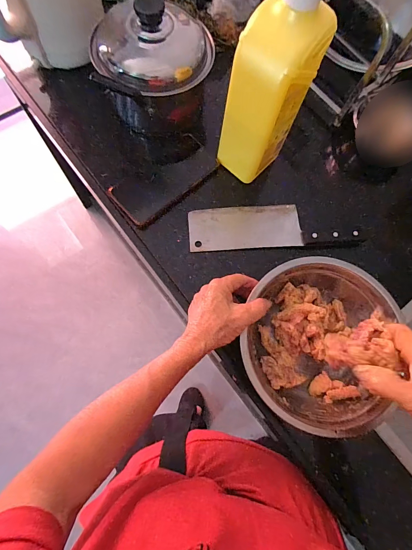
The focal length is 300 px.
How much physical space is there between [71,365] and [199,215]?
0.983 metres

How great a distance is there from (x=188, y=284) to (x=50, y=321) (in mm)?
1005

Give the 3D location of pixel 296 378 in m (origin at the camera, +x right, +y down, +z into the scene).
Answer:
(0.115, 0.132, 0.381)

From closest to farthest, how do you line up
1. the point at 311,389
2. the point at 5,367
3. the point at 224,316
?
the point at 224,316 → the point at 311,389 → the point at 5,367

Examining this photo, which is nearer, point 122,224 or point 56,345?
point 122,224

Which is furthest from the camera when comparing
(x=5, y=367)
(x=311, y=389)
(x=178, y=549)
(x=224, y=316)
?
(x=5, y=367)

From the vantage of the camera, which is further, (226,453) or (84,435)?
(226,453)

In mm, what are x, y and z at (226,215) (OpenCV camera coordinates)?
(32, -91, 459)

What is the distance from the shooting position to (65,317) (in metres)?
1.224

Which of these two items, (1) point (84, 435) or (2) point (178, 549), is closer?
(2) point (178, 549)

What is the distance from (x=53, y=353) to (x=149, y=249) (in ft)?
3.168

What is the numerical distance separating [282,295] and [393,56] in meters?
0.406

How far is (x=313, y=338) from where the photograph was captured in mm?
394

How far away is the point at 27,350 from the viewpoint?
1.169 m

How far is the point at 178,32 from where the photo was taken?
41.5 cm

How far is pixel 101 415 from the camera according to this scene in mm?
283

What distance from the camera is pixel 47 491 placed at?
0.244 meters

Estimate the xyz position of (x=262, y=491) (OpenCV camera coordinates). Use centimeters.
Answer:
(6.2, 23.9, 33.2)

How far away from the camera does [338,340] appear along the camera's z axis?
1.106 ft

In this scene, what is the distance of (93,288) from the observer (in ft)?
4.172

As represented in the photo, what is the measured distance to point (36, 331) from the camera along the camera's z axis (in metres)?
1.194

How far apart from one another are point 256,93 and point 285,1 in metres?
0.078

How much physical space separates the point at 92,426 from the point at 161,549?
110 mm
